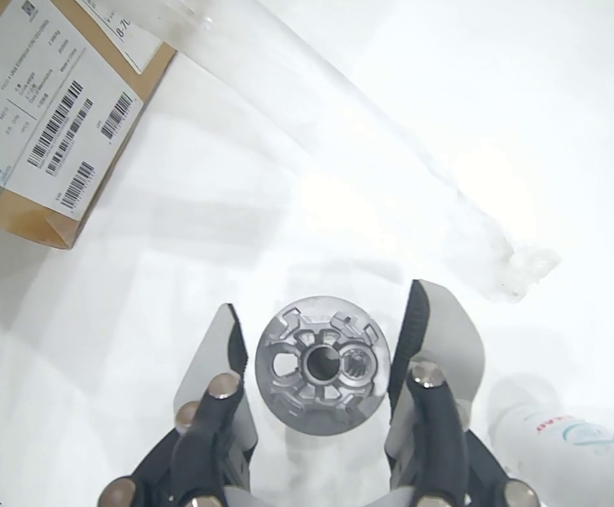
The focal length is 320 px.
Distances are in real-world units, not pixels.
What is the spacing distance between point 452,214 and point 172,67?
0.240 m

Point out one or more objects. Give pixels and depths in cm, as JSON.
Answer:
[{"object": "disc", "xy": [299, 343], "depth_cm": 10.8}]

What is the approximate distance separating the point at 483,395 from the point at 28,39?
1.021 ft

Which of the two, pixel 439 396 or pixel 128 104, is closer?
pixel 439 396

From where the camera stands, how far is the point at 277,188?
0.725ft

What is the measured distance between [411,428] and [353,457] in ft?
0.395

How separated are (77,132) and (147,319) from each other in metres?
0.129

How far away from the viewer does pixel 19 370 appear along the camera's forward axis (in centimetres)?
23.3

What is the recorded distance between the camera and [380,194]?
0.203 meters

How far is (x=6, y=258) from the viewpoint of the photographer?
0.261 m

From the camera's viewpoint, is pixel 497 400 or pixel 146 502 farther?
pixel 497 400

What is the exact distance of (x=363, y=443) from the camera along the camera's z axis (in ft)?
0.550

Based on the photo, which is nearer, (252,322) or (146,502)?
(146,502)

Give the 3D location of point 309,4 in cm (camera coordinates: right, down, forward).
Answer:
(0.1, -18.6, 25.3)

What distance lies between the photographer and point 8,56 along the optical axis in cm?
17.1

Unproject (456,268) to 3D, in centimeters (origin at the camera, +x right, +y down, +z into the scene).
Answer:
(8.8, 1.1, 18.1)

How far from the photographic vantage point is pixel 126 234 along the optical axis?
0.786ft

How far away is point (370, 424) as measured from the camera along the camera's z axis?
169 mm
